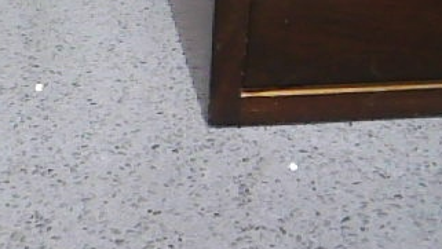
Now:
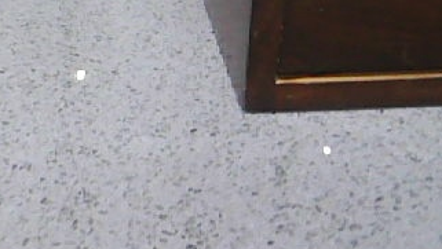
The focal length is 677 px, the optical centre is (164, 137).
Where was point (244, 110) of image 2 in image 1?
[208, 124]
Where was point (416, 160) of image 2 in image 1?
[385, 176]
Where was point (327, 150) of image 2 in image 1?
[293, 167]
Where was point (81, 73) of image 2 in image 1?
[40, 86]
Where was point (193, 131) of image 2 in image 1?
[155, 147]
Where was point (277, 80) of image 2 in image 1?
[242, 93]
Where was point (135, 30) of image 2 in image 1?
[98, 39]
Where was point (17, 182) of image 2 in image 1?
out of view
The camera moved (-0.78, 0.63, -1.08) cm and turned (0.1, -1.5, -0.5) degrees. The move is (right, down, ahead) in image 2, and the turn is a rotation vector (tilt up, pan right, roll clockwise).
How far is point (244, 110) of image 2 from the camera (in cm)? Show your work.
Same point in image 1: (208, 124)
Lens distortion: small
Without the rotation = (208, 124) rotated by (-0.1, 1.5, 0.5) degrees = (226, 126)
Parallax in x = 226 − 244 = -18 px
Pixels from centre = 226 − 164 = 62 px
Depth = (focal length × move right − pixels from centre × move ahead) / parallax = (677 × (-0.78) − 62 × (-1.08)) / (-18) = (-528.06 − (-66.96)) / (-18) = -461.1 / (-18) = 25.6 cm
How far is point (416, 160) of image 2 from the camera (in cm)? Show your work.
Same point in image 1: (385, 176)
Lens distortion: small
Without the rotation = (385, 176) rotated by (-0.1, 1.5, 0.5) degrees = (404, 180)
Parallax in y = 180 − 160 = 20 px
Pixels from centre = 180 − 137 = 43 px
Depth = (focal length × move down − pixels from centre × move ahead) / parallax = (677 × 0.63 − 43 × (-1.08)) / 20 = (426.51 − (-46.44)) / 20 = 472.95 / 20 = 23.6 cm
